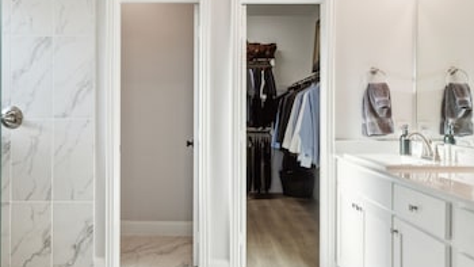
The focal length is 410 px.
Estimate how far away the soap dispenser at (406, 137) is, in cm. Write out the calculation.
Edges: (404, 124), (405, 155)
Actual span ~ 20.5 cm
Span in pixels = sqrt((405 - 404)**2 + (155 - 124)**2) = 31 px
Depth = focal length * actual span / span in pixels = 410 * 20.5 / 31 = 271.1 cm
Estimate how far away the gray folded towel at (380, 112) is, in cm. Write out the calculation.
Edges: (374, 81), (378, 136)
Actual span ~ 38.0 cm
Span in pixels = sqrt((378 - 374)**2 + (136 - 81)**2) = 55 px
Depth = focal length * actual span / span in pixels = 410 * 38.0 / 55 = 283.3 cm
